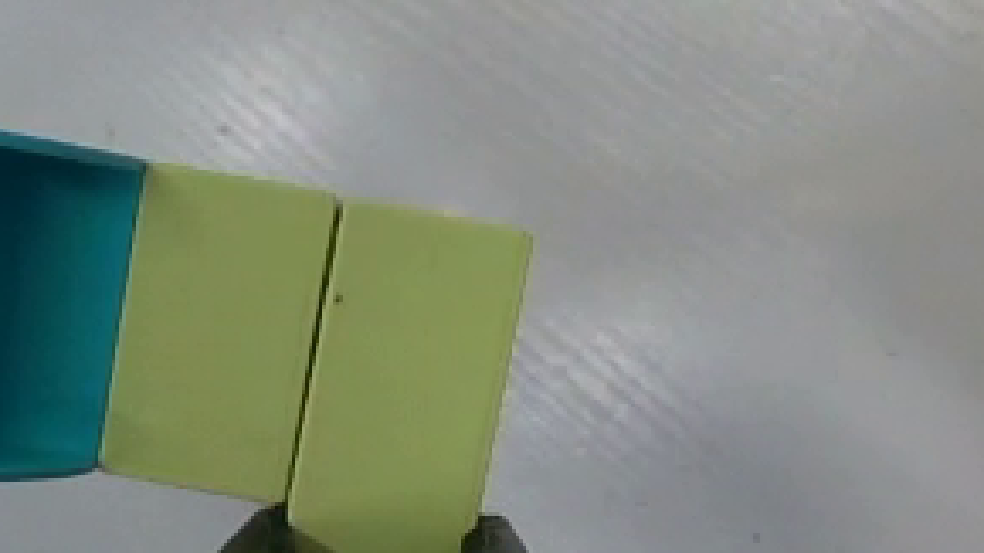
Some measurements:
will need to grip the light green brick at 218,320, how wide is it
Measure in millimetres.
19 mm
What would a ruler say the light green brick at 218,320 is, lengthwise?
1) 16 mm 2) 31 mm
2)
